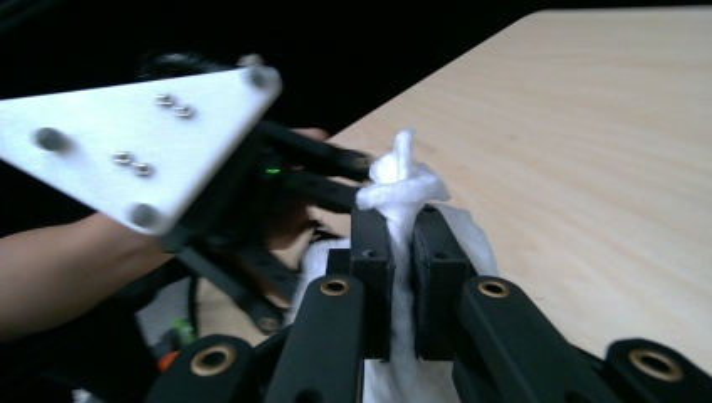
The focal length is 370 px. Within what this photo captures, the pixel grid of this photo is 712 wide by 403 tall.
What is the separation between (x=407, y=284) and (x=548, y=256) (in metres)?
0.190

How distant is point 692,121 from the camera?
0.271 metres

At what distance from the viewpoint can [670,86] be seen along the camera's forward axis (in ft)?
1.013

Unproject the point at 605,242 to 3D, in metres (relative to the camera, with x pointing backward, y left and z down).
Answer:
(-0.229, -0.158, 0.026)

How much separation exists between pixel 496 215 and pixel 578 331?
4.14 inches

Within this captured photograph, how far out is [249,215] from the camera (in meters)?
0.154

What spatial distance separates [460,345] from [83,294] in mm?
302

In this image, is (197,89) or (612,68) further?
(612,68)

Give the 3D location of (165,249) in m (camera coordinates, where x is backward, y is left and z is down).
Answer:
(-0.153, 0.080, 0.020)

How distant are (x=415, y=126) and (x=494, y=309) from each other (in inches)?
15.75

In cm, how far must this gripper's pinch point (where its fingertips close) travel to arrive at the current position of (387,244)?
3.2

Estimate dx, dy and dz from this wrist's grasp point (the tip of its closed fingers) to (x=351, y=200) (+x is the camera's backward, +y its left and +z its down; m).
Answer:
(-0.050, 0.010, -0.007)

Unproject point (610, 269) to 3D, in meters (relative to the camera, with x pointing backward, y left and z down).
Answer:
(-0.215, -0.151, 0.040)

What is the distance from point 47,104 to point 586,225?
28.3cm

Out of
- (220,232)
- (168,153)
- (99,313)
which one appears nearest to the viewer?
(168,153)

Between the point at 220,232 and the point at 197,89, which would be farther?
the point at 220,232

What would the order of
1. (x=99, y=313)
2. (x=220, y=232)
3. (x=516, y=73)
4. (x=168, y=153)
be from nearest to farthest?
(x=168, y=153) < (x=220, y=232) < (x=99, y=313) < (x=516, y=73)

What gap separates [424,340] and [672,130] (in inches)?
12.17

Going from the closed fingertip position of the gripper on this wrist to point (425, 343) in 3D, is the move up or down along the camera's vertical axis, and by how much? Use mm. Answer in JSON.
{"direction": "down", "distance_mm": 24}

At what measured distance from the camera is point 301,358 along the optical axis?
5.2 centimetres

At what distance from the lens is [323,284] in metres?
0.070

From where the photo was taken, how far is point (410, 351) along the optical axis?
3.20 inches

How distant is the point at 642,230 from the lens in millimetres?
224

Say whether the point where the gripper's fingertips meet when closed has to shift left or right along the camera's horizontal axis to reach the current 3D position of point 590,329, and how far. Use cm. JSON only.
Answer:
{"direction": "right", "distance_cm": 11.8}

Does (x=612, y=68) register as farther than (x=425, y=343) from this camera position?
Yes

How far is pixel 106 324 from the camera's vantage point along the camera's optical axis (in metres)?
0.377

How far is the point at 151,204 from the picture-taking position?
0.101 metres
